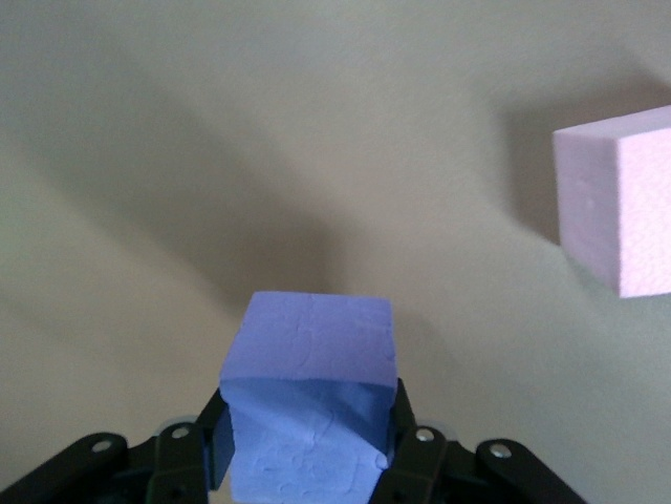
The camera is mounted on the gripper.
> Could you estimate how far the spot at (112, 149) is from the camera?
The depth is 9 inches.
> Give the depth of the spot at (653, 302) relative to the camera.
The camera is 8 inches from the spot at (653, 302).
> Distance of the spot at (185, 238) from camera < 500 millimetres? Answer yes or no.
yes
